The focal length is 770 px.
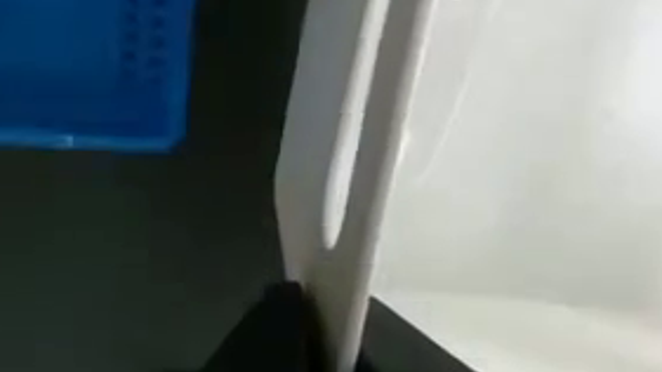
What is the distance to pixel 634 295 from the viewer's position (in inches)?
7.44

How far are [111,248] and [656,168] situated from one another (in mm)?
209

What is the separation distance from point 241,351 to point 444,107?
0.097 metres

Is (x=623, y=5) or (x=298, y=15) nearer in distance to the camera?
(x=623, y=5)

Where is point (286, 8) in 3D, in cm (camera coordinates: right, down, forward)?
(-1.9, -7.4, 32.0)

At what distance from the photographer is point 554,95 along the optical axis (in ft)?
0.565

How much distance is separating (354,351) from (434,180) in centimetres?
8.8

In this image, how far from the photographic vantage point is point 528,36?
0.551 ft

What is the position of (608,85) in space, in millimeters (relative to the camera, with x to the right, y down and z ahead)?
(60, -22, 175)

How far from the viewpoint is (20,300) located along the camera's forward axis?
29.6cm

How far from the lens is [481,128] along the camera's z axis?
0.555ft

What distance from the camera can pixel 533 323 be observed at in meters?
0.182

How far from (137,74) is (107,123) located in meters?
0.029

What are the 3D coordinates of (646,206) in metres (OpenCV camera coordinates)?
(0.072, 0.005, 0.184)

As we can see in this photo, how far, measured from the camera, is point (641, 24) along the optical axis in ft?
0.572

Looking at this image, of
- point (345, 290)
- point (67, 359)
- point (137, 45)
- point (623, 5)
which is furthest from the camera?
point (67, 359)

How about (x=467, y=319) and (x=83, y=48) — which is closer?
(x=467, y=319)

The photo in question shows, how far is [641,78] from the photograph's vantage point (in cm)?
17.7

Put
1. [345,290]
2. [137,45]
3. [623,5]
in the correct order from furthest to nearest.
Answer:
[137,45] > [623,5] > [345,290]

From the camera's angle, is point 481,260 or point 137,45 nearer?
point 481,260

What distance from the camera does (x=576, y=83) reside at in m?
0.173

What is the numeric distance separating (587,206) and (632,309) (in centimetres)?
3.0

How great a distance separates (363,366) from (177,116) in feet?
0.584
